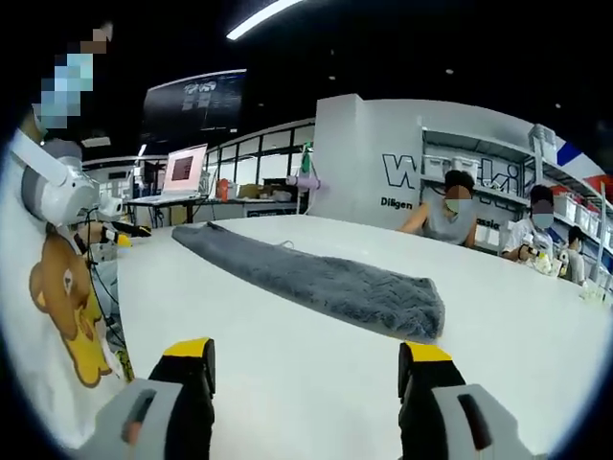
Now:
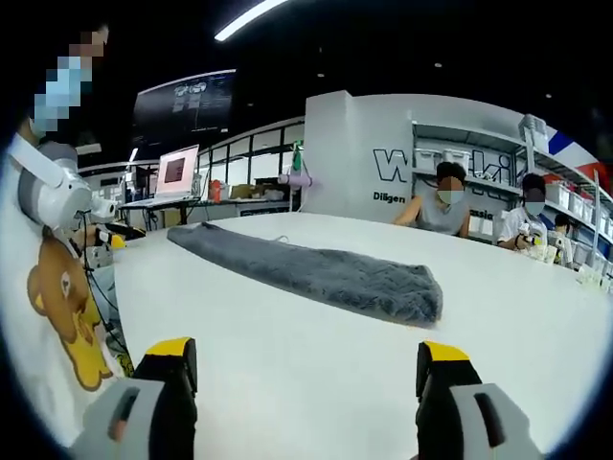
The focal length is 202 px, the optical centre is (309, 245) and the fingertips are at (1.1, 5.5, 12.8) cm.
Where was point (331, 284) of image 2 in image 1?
[334, 295]
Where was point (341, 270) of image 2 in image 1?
[345, 280]
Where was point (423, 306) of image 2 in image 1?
[425, 322]
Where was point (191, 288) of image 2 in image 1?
[192, 292]
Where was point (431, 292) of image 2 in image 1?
[434, 309]
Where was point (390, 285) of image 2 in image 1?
[393, 298]
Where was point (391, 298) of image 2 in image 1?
[393, 313]
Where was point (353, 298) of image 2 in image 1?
[355, 311]
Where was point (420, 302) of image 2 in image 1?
[421, 318]
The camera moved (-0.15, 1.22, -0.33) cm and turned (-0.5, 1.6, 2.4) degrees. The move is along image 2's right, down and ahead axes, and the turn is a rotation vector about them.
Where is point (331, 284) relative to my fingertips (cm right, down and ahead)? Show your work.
Match in image 1: (334, 295)
Lens distortion: small
Corrected for the turn = (334, 295) rotated by (0.5, -1.6, -2.4) degrees = (330, 292)
Disparity in y = 292 - 284 = 8 px, too small to triangulate
Depth by eye: about 30.4 cm
Right of the camera: about 3.5 cm
Down from the camera: about 5.9 cm
From the fingertips = (right, down, depth) - fingertips = (3.5, 5.9, 30.4) - (1.1, 5.5, 12.8) = (2.4, 0.4, 17.6) cm
Between the fingers? no
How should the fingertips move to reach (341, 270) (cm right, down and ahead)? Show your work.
Match in image 1: (345, 280)
Lens distortion: small
Corrected for the turn = (345, 280) rotated by (0.5, -1.6, -2.4) degrees = (341, 277)
Disparity in y = 277 - 270 = 7 px, too small to triangulate
Depth by eye: about 35.0 cm
Right of the camera: about 5.7 cm
Down from the camera: about 4.4 cm
From the fingertips = (right, down, depth) - fingertips = (5.7, 4.4, 35.0) - (1.1, 5.5, 12.8) = (4.6, -1.1, 22.2) cm
Between the fingers? no
